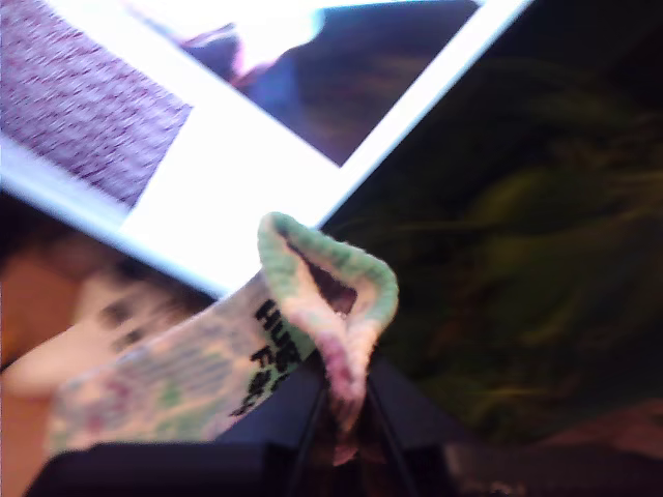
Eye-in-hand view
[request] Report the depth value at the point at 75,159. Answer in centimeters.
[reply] 29.6 centimeters
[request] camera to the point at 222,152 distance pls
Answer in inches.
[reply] 11.5 inches
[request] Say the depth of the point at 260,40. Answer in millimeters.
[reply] 254 millimeters
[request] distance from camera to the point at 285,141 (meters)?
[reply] 0.289 meters
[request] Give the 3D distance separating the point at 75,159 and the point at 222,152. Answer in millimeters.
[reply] 93 millimeters
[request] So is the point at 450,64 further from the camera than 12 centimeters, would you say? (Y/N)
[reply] Y
